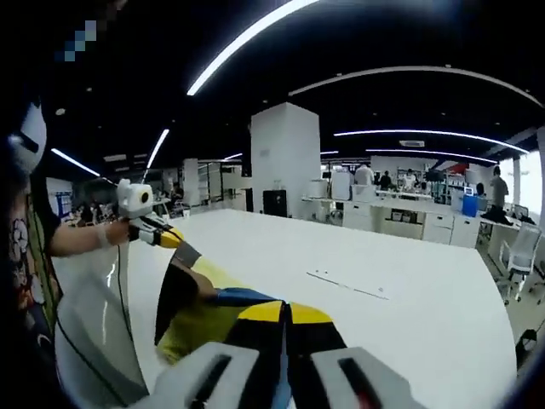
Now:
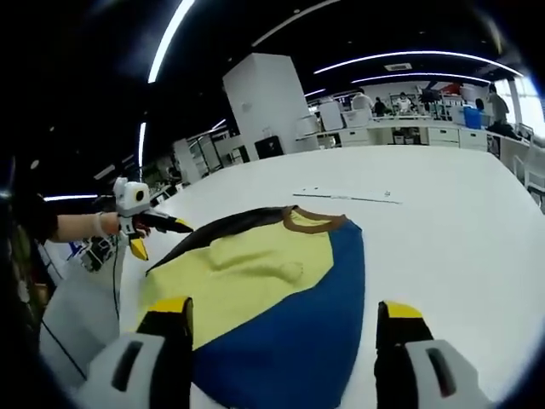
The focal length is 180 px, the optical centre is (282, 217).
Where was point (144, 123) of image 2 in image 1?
[167, 130]
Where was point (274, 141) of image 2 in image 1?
[282, 195]
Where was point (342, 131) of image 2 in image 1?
[347, 203]
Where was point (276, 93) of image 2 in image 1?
[296, 148]
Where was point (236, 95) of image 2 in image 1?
[259, 138]
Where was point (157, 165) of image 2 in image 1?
[162, 173]
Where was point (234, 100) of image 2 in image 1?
[255, 143]
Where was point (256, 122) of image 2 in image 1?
[270, 170]
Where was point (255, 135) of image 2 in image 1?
[266, 183]
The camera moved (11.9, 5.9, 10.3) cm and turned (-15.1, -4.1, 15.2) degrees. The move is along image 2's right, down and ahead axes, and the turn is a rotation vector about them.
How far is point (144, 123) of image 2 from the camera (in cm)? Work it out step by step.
In image 1: (167, 130)
Lens distortion: too large to triangulate
Depth by eye: about 295.0 cm
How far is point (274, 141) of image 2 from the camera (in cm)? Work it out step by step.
In image 1: (282, 195)
Lens distortion: too large to triangulate
Depth by eye: about 261.1 cm
